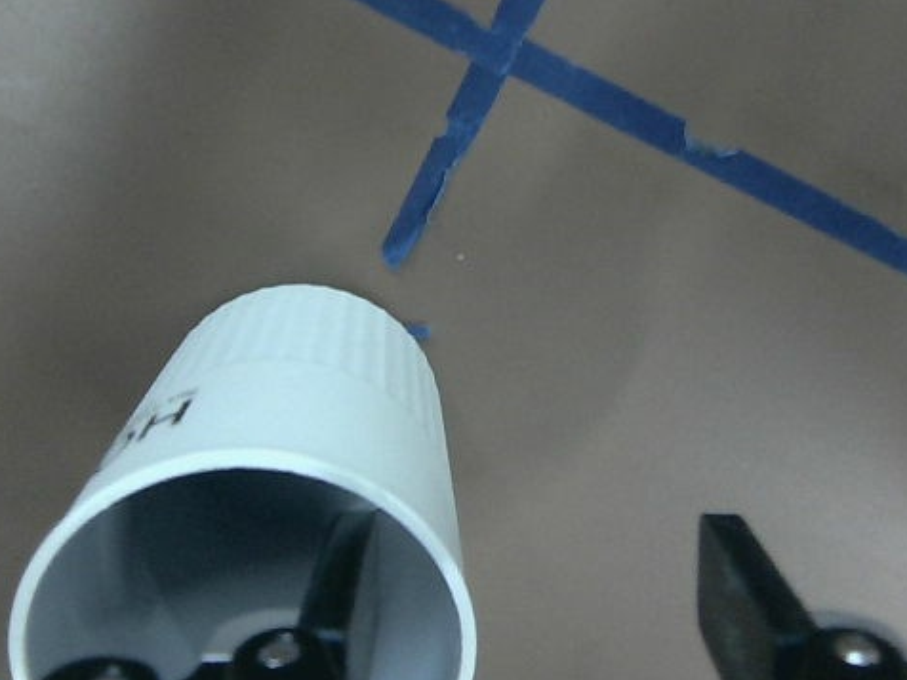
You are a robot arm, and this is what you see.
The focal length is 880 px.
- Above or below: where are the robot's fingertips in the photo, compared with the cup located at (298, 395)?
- Below
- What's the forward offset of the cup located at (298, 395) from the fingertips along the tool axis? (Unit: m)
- Approximately 0.019 metres
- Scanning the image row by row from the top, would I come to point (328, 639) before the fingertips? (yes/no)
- No
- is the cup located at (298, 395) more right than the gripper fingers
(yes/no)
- No
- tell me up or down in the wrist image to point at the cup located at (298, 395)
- Up
